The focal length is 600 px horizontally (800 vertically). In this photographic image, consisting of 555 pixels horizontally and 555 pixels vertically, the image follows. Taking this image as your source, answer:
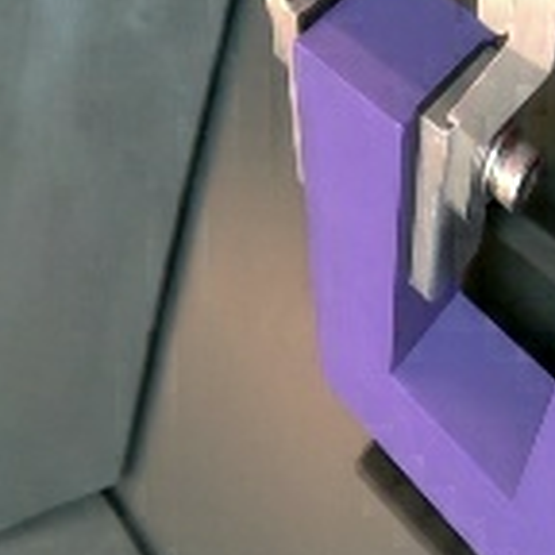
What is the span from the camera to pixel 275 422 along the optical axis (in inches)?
11.01

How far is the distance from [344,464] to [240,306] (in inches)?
3.07

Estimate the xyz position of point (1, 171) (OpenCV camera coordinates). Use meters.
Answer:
(-0.131, -0.038, 0.309)

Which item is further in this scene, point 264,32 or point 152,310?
point 152,310

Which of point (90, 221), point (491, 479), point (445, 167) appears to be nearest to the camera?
point (445, 167)

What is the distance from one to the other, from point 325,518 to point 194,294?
0.111 meters

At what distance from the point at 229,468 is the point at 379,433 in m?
0.136

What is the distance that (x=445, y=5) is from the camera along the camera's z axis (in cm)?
12.6

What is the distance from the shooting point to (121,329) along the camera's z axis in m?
0.330

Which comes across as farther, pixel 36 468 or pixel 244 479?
pixel 36 468

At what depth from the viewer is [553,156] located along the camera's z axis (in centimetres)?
18.9

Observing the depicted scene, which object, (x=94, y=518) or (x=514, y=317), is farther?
(x=94, y=518)

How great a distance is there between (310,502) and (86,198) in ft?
0.512

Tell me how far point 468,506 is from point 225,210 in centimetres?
17.4

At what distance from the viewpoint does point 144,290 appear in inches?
12.72

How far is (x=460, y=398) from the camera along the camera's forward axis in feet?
0.508

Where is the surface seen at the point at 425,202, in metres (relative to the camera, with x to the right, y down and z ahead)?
(0.030, -0.011, 0.121)

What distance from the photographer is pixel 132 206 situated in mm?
311

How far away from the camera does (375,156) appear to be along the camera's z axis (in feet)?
0.395

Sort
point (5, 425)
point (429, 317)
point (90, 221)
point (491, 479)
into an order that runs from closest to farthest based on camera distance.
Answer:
point (491, 479)
point (429, 317)
point (90, 221)
point (5, 425)

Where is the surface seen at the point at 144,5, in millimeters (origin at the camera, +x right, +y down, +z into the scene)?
(-58, -91, 284)

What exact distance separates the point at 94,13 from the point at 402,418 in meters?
0.204

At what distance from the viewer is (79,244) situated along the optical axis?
0.318m
